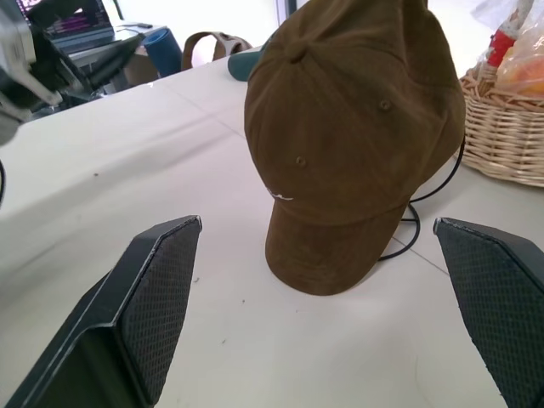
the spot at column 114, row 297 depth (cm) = 6.1
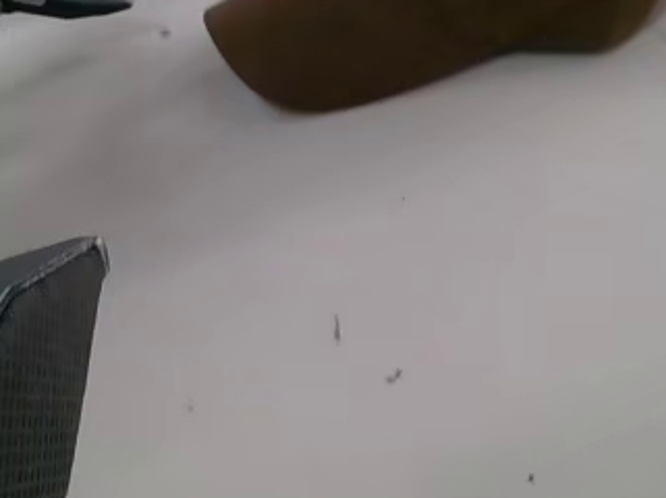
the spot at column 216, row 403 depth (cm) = 31.6
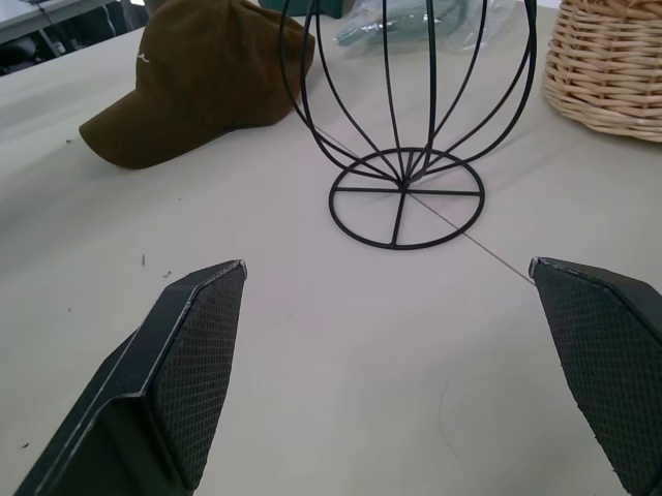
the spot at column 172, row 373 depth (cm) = 6.2
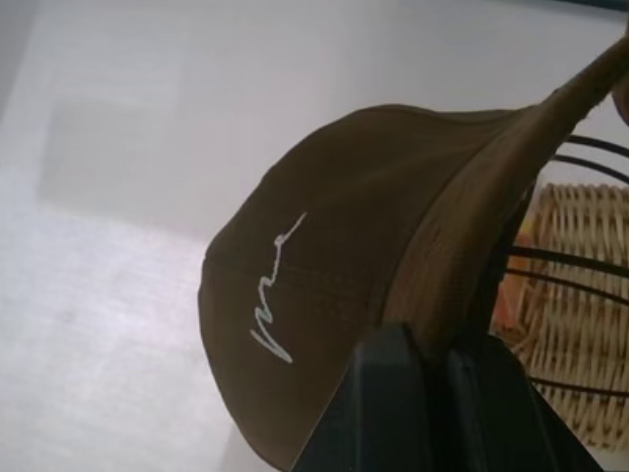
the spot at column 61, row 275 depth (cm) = 84.6
